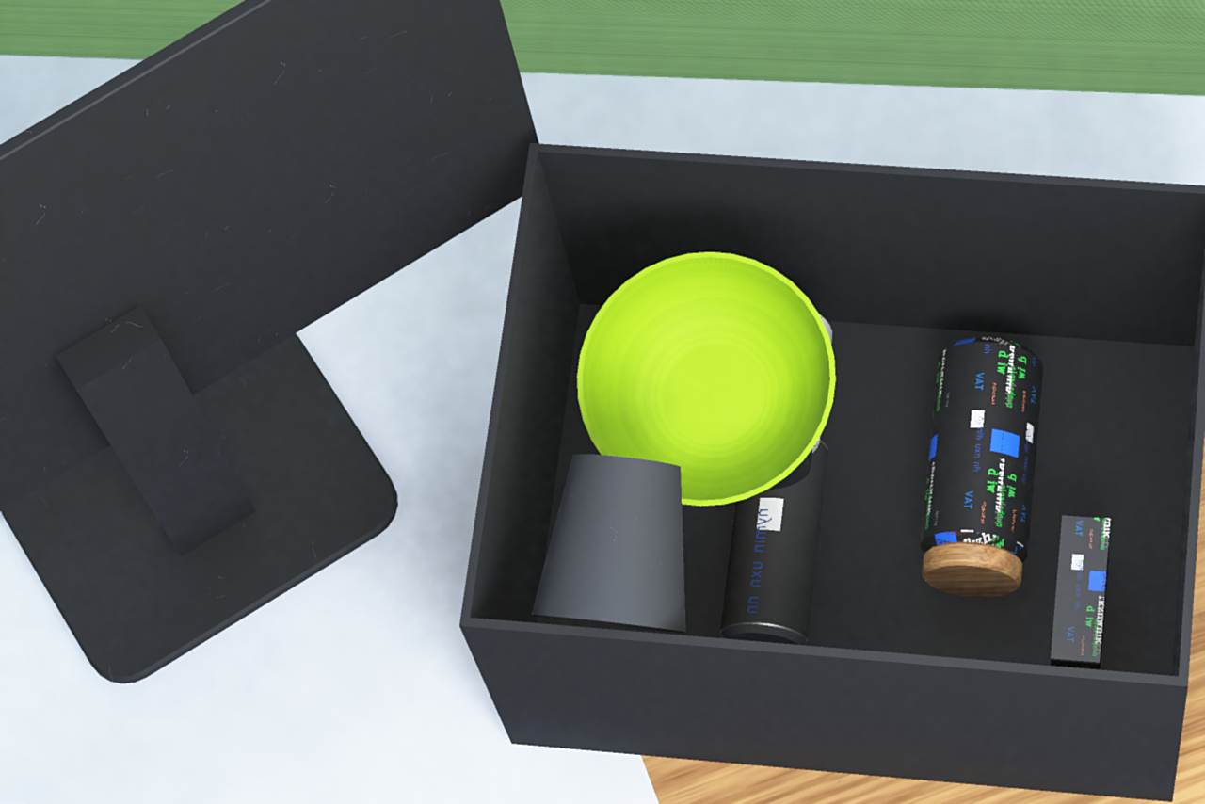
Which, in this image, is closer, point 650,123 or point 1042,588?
point 1042,588

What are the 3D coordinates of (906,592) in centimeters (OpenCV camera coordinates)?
(18.6, 11.7, 218.5)

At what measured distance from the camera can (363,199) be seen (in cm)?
205.5

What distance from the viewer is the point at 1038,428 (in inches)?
87.29

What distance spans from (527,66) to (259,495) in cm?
58.8

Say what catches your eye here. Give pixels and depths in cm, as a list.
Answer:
- can (775, 560): 214.6 cm
- jar (981, 467): 214.2 cm

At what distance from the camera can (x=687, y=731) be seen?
82.97 inches

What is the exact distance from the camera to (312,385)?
7.465 feet

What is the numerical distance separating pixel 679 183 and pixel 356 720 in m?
0.392

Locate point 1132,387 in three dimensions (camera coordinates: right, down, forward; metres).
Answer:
(0.331, -0.009, 2.221)

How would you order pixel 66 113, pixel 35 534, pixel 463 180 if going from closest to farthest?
pixel 66 113
pixel 463 180
pixel 35 534

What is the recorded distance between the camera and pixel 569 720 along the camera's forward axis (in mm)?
2118

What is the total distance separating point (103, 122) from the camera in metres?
1.838

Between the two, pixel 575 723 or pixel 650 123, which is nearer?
pixel 575 723

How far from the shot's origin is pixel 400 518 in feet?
7.363

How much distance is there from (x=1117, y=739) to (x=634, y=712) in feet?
0.922

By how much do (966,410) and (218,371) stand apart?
0.451 meters

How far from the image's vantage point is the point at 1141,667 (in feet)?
7.054
